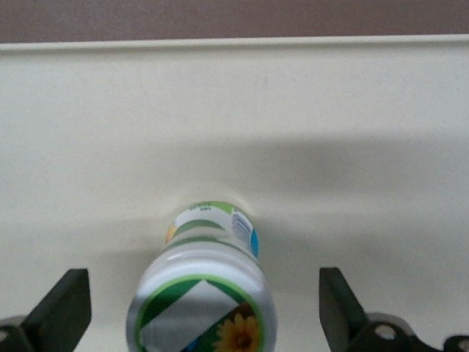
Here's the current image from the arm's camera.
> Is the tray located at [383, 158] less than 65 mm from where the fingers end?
no
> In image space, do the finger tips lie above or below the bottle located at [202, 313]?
above
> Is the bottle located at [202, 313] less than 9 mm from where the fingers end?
no
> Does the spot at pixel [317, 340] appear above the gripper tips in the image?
no
